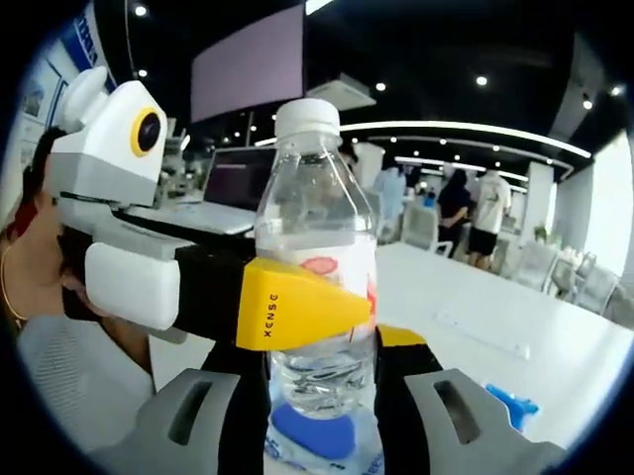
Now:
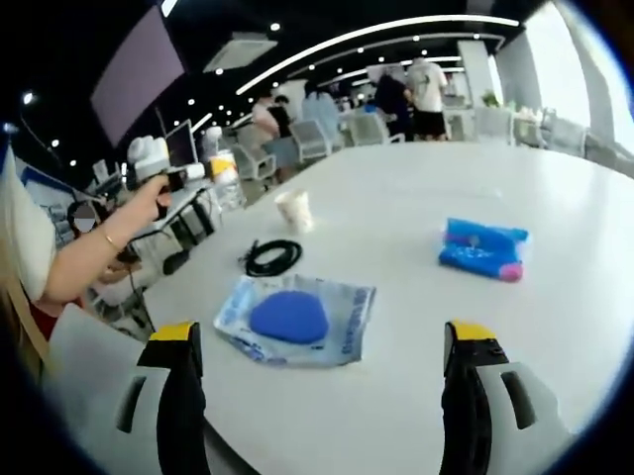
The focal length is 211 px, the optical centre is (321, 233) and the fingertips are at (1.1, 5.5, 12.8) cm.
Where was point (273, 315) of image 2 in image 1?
[299, 419]
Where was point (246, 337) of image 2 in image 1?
[266, 430]
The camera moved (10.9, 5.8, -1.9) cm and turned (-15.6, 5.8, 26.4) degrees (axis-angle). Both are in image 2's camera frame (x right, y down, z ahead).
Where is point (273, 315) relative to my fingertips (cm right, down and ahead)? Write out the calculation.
In image 1: (299, 419)
Lens distortion: too large to triangulate
Depth ≈ 25.5 cm
Right of the camera ≈ -6.2 cm
Down from the camera ≈ 10.6 cm
Offset = (right, down, depth) − fingertips = (-6.2, 10.6, 25.5) − (1.1, 5.5, 12.8) = (-7.3, 5.1, 12.7) cm
Would the fingertips close on that exact spot? no
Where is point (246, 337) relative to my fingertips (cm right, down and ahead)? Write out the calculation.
In image 1: (266, 430)
Lens distortion: too large to triangulate
Depth ≈ 23.1 cm
Right of the camera ≈ -9.5 cm
Down from the camera ≈ 13.2 cm
Offset = (right, down, depth) − fingertips = (-9.5, 13.2, 23.1) − (1.1, 5.5, 12.8) = (-10.6, 7.7, 10.3) cm
Would the fingertips close on that exact spot? no
